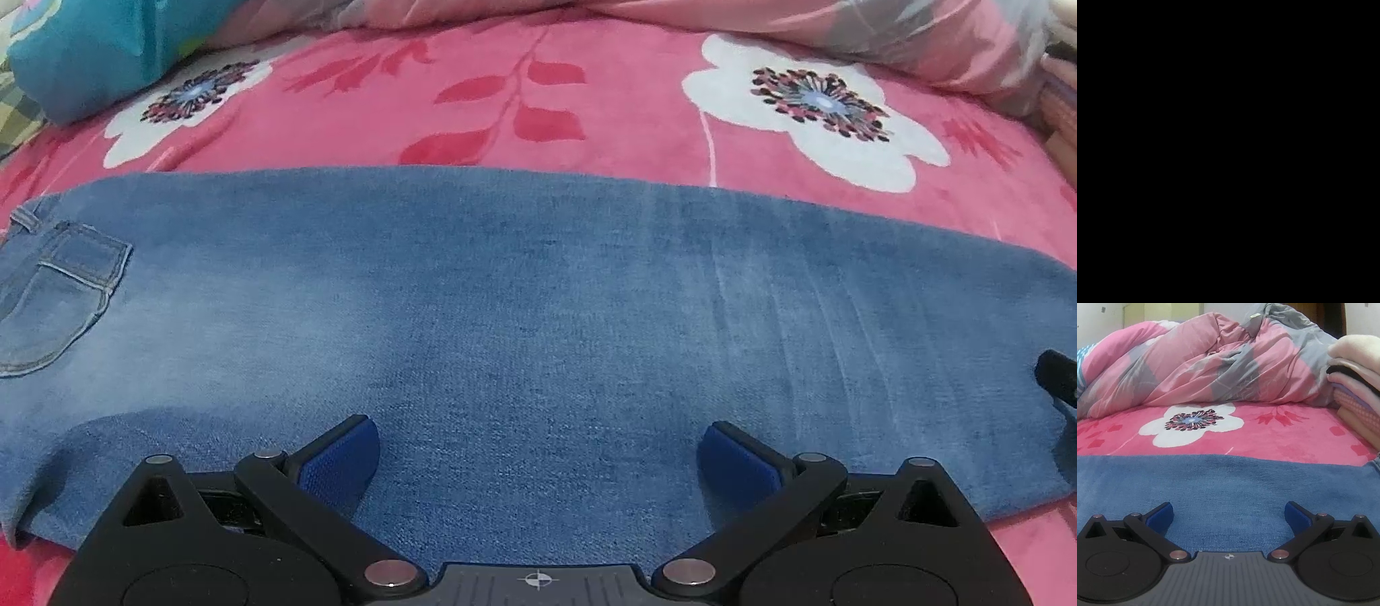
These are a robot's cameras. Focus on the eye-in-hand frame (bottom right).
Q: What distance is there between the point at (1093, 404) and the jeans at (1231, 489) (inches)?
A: 24.0 in
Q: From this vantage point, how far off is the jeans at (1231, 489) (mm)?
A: 165 mm
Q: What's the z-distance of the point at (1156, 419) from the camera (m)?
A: 0.419 m
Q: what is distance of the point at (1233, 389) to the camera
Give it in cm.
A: 44.4 cm
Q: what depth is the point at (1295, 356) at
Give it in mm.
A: 443 mm
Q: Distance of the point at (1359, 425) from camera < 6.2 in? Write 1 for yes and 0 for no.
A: 0
